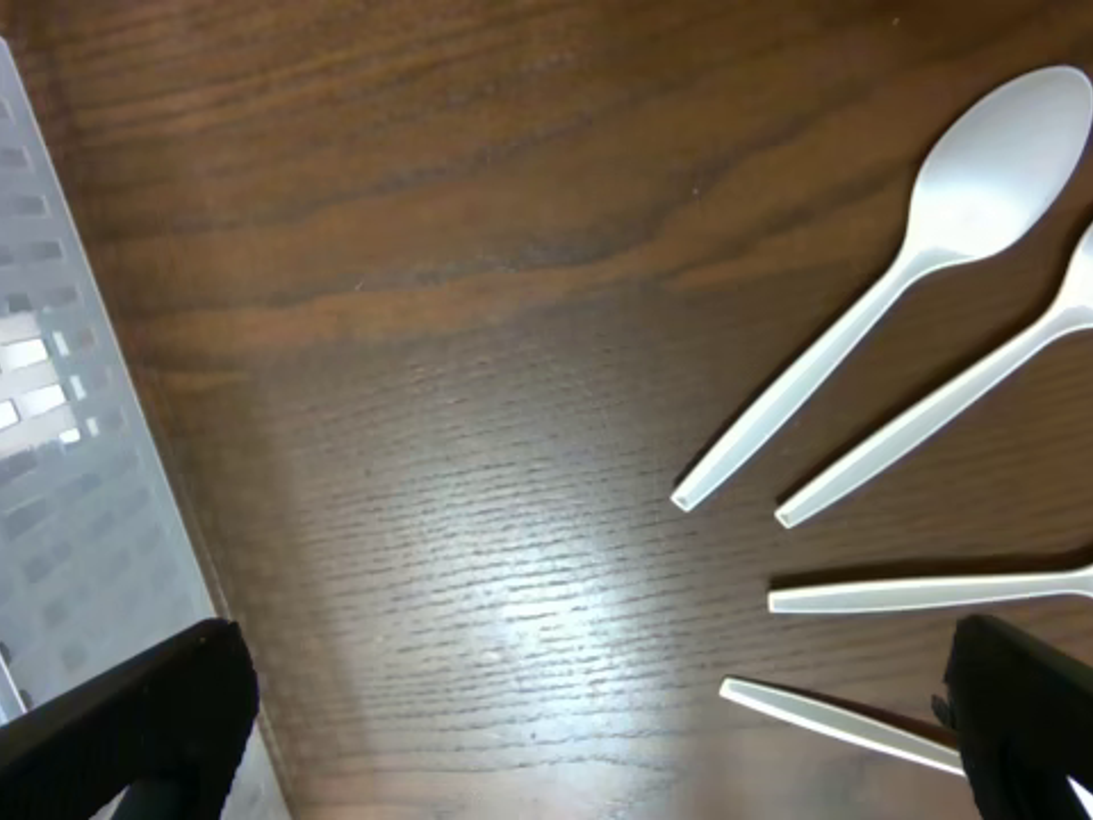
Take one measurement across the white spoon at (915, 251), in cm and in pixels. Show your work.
Physical size ≈ 16.7 cm
Edge pixels: (672, 496), (1087, 80)
Size in the image = √((1087 − 672)² + (496 − 80)²) = 588 px
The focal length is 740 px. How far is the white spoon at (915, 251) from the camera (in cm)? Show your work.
Depth = focal length × physical size / size in the image = 740 × 16.7 / 588 = 21.0 cm
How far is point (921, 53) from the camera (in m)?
0.20
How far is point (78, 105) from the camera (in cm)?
22.2
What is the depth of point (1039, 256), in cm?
21.5
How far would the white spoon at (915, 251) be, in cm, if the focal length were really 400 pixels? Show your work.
Depth = focal length × physical size / size in the image = 400 × 16.7 / 588 = 11.4 cm
